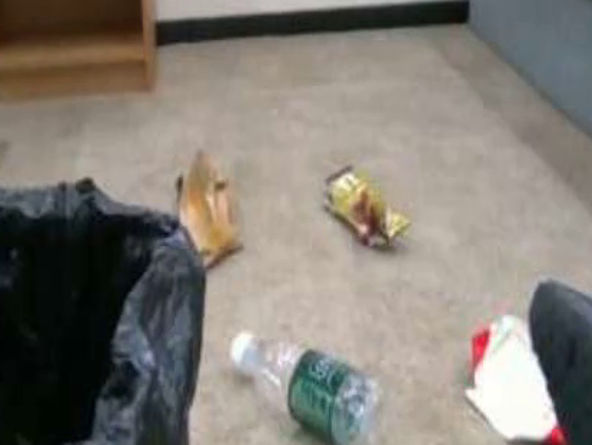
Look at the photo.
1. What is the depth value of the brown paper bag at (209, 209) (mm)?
985 millimetres
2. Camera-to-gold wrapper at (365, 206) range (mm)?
1060 millimetres
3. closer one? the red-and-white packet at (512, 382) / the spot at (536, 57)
The red-and-white packet at (512, 382)
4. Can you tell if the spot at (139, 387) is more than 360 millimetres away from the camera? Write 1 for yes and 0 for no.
0
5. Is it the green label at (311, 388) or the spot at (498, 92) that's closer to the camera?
The green label at (311, 388)
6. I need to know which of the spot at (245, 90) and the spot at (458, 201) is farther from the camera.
The spot at (245, 90)
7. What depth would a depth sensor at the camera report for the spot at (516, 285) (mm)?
947 millimetres
